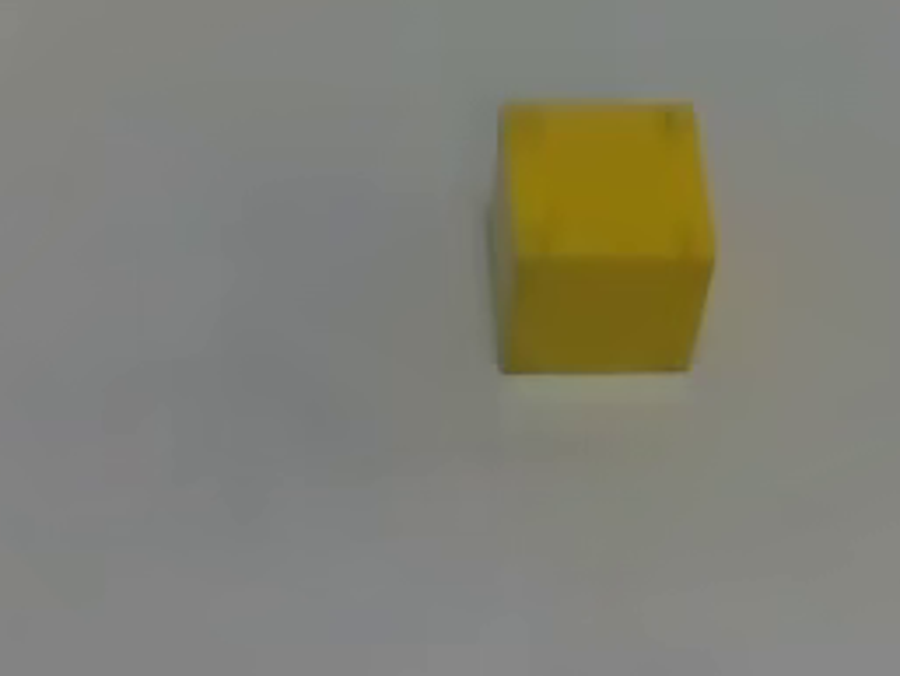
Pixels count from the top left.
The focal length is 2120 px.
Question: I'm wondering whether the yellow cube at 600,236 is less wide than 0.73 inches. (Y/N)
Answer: N

